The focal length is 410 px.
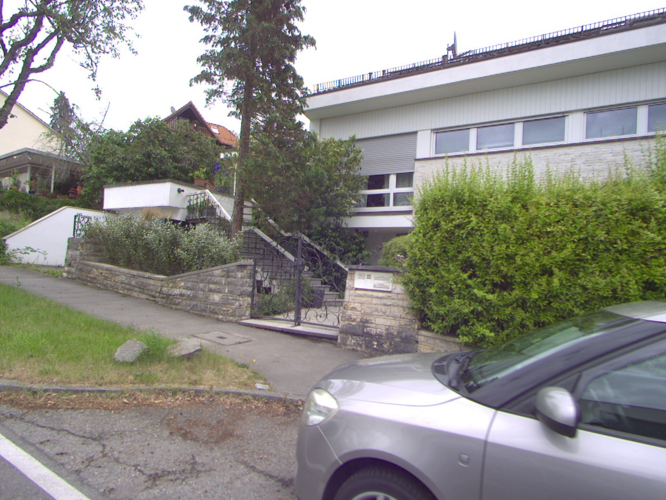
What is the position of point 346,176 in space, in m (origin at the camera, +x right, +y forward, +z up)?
(0.38, 11.98, 2.05)

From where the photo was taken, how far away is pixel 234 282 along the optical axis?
309 inches

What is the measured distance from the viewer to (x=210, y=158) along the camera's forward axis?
2038cm

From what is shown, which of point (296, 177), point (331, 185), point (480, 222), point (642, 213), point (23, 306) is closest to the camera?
point (642, 213)

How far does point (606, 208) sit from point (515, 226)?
3.05 ft

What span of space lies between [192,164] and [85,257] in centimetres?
1066

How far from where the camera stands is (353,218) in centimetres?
1281

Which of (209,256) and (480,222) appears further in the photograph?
(209,256)

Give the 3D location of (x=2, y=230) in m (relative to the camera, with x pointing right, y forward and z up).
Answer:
(-10.97, 13.66, 0.62)

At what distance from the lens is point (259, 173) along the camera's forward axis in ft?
30.4

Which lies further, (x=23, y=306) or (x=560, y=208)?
(x=23, y=306)

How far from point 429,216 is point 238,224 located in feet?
18.7

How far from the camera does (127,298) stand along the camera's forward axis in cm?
903

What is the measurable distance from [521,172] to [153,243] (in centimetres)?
808

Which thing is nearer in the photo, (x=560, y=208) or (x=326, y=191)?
(x=560, y=208)

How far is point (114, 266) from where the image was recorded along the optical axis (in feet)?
37.3

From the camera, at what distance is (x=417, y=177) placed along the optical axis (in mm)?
11776

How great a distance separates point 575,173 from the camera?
4927mm

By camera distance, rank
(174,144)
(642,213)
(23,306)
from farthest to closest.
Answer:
(174,144) → (23,306) → (642,213)

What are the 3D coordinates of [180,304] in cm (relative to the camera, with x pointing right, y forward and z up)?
(-319, 856, -110)

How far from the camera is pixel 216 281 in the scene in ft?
26.6

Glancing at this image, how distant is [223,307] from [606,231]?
626cm

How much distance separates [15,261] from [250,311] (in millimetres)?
10114
